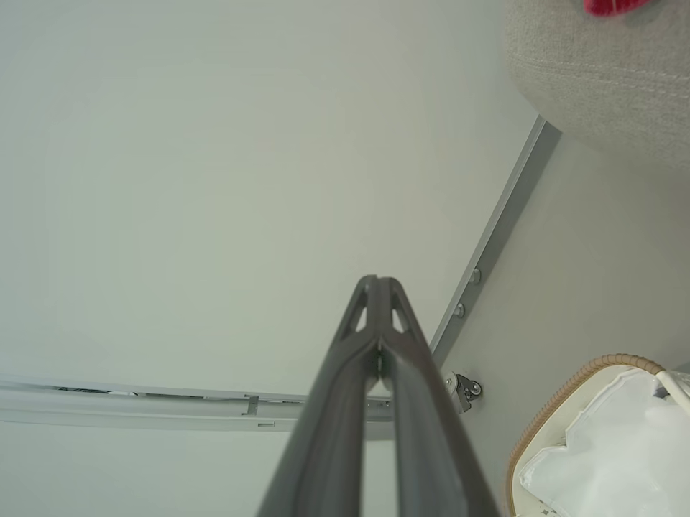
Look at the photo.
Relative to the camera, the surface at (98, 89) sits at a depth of 0.524 m.
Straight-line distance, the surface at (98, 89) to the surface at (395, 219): 0.522 m.
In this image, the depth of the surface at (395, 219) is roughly 0.695 m.
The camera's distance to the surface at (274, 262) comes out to 0.715 m.
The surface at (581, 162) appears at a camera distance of 0.592 m.
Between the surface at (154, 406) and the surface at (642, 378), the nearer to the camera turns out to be the surface at (642, 378).
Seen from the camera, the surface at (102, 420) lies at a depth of 0.713 m.
